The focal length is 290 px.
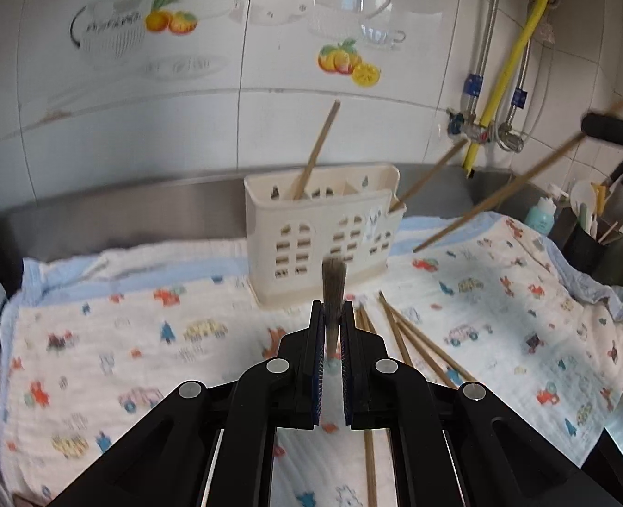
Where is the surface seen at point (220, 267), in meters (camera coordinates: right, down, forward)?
(-0.124, 0.020, 0.375)

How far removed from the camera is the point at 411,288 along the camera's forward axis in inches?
15.06

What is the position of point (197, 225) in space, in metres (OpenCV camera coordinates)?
(-0.158, -0.037, 0.371)

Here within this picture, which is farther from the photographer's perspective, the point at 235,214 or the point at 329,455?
the point at 235,214

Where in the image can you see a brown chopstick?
[333,292]

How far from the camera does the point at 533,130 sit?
1.465 feet

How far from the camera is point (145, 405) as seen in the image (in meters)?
0.214

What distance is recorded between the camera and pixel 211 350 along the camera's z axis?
278 millimetres

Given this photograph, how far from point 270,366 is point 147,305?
0.979ft

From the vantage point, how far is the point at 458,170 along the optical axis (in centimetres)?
49.2

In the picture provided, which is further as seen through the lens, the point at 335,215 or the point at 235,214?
the point at 235,214

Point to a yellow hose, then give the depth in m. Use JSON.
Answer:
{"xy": [511, 63], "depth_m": 0.330}

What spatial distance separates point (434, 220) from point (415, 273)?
182mm

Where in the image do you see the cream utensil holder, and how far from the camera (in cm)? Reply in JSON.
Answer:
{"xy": [321, 239], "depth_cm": 29.5}

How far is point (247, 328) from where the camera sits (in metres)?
0.307

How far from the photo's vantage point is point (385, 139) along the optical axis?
1.388 feet

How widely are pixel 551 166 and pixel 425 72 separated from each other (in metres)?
0.402

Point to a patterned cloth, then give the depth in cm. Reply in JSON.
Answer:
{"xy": [122, 355], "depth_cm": 24.9}

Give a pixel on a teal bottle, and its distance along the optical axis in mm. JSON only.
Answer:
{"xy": [541, 218], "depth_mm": 461}

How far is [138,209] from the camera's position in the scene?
324 mm

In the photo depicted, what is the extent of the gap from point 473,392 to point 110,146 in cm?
41.4

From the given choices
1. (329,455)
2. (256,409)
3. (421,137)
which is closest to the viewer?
(256,409)
